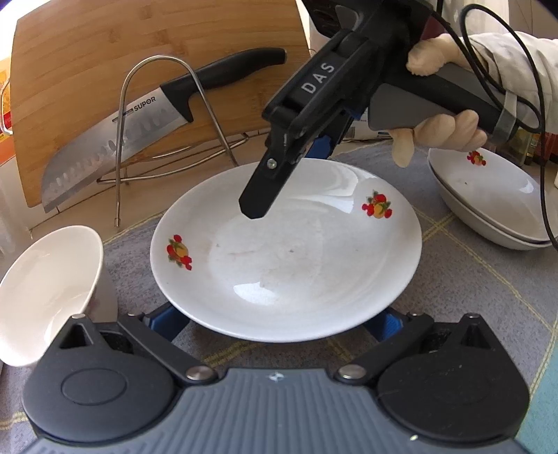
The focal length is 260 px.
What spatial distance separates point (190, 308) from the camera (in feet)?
0.378

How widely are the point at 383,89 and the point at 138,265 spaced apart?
22.7 centimetres

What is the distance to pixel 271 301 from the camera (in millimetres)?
150

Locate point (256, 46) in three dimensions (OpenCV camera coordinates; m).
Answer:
(-0.023, -0.206, 0.231)

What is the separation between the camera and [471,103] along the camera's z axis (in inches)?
4.83

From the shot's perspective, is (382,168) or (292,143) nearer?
(292,143)

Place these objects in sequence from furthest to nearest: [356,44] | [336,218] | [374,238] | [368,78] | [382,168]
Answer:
1. [382,168]
2. [336,218]
3. [374,238]
4. [368,78]
5. [356,44]

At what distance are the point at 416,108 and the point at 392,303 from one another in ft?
0.436

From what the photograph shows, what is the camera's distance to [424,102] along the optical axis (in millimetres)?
138

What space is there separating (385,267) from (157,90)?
243mm

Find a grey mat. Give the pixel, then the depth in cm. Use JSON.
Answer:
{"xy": [470, 276], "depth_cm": 16.1}

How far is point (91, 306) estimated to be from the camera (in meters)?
0.105

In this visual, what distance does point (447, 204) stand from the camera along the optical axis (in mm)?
212

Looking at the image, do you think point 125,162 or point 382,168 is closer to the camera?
point 125,162

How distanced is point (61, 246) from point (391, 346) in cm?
21.4

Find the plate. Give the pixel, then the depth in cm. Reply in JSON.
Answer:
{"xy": [285, 254], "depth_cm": 17.8}

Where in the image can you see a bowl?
[45,290]

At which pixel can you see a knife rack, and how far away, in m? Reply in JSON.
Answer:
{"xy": [120, 128], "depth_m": 0.197}

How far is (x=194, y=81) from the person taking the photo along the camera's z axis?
0.201 meters

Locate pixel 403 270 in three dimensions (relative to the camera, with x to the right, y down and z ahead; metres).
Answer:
(0.064, 0.019, 0.119)

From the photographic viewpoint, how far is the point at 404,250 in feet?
0.437
